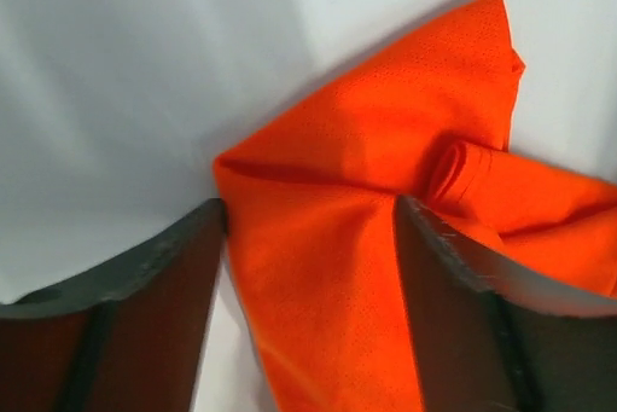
Prompt: Report the distance the orange cloth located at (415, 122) lies ahead of the fingertips along the gripper's heading.
Response: 2.8 cm.

Prompt: Left or right: which way must the jaws travel to line up with the orange cloth?
Response: Right.

